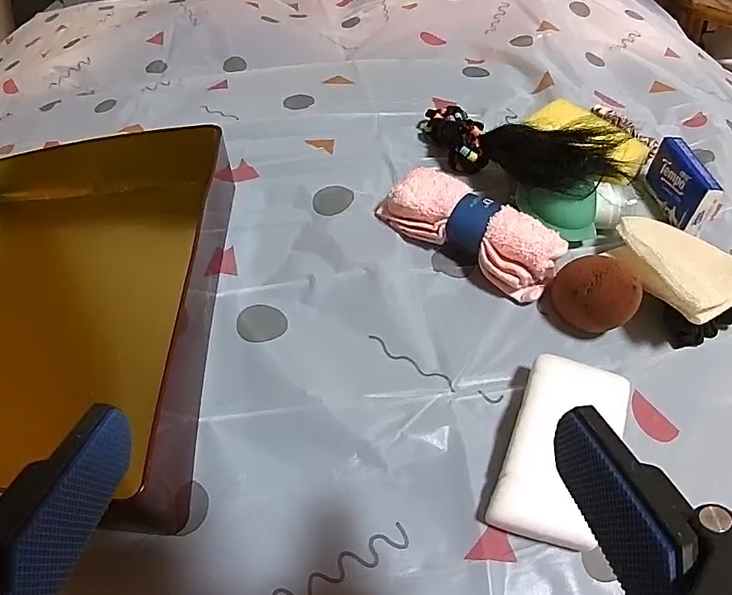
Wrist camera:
How far away from the viewer does the blue tissue pack near [686, 179] sit? Answer: Around 0.340 meters.
At what distance from the camera does the white rectangular block near [533, 453] appear? Answer: Around 0.234 meters.
Tell me the distance from the viewpoint to the counter near [346, 549]. Answer: Around 0.220 meters.
How far does the camera sit from the brown round sponge near [595, 295]? Answer: Around 0.277 meters.
So how far away from us is the pink rolled towel near [471, 235] in this picture? Answer: Around 0.320 meters.
Of point [66, 35] and point [40, 78], which is a longer way from the camera? Answer: Point [66, 35].
